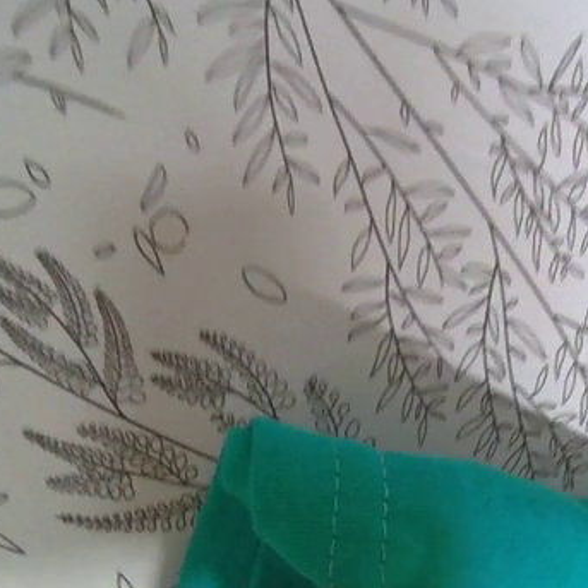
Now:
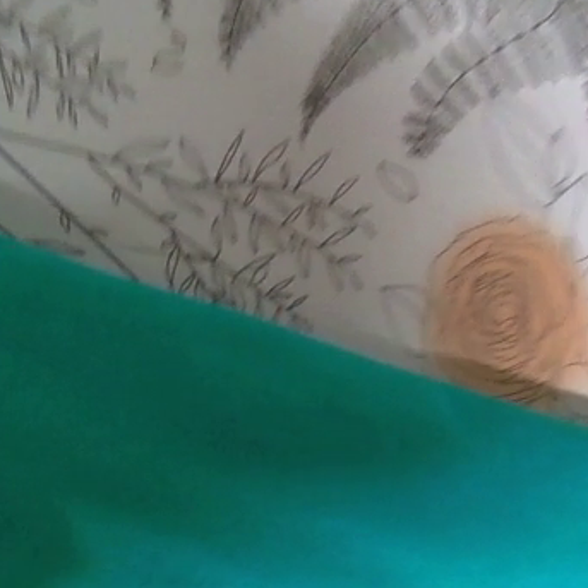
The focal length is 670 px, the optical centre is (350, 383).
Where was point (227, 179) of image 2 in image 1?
[560, 86]
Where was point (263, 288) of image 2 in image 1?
[578, 206]
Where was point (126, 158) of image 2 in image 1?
[468, 53]
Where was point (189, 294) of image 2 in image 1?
[510, 206]
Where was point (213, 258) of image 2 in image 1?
[536, 168]
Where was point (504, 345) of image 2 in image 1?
out of view
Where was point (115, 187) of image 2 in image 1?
[455, 83]
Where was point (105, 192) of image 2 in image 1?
[445, 88]
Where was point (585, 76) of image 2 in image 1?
out of view
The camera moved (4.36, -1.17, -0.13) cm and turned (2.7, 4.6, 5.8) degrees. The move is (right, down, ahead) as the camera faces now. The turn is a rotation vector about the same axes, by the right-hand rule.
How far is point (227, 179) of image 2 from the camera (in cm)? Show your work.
Same point in image 1: (560, 86)
Lens distortion: small
With the camera's turn undone = (560, 86) rotated by (-2.7, -4.6, -5.8) degrees = (471, 112)
Disparity in x = 471 - 227 = 244 px
Pixels from centre = 471 - 350 = 121 px
Depth = (focal length × move right - pixels from centre × move ahead) / disparity = (670 × 4.36 - 121 × (-0.13)) / 244 = (2921.2 - (-15.73)) / 244 = 2936.93 / 244 = 12.0 cm
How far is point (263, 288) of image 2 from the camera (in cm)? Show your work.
Same point in image 1: (578, 206)
Lens distortion: small
With the camera's turn undone = (578, 206) rotated by (-2.7, -4.6, -5.8) degrees = (501, 224)
Disparity in x = 501 - 263 = 238 px
Pixels from centre = 501 - 350 = 151 px
Depth = (focal length × move right - pixels from centre × move ahead) / disparity = (670 × 4.36 - 151 × (-0.13)) / 238 = (2921.2 - (-19.63)) / 238 = 2940.83 / 238 = 12.4 cm
